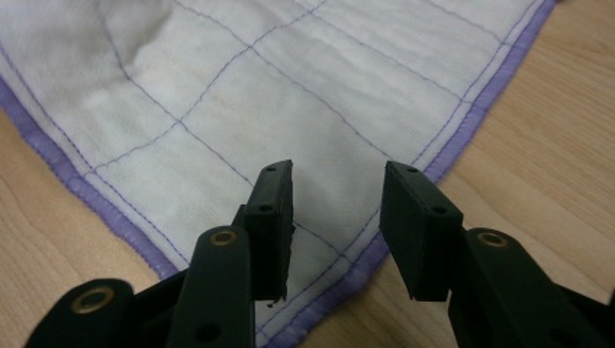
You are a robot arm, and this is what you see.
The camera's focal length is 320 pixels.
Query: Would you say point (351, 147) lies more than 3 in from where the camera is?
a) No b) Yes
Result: b
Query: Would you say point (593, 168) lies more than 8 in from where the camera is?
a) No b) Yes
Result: a
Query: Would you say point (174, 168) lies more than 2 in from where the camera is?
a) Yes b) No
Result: a
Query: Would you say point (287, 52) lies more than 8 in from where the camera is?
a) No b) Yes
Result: a
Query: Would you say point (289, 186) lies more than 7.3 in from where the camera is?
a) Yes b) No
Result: b
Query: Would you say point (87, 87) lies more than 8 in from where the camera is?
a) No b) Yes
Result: a
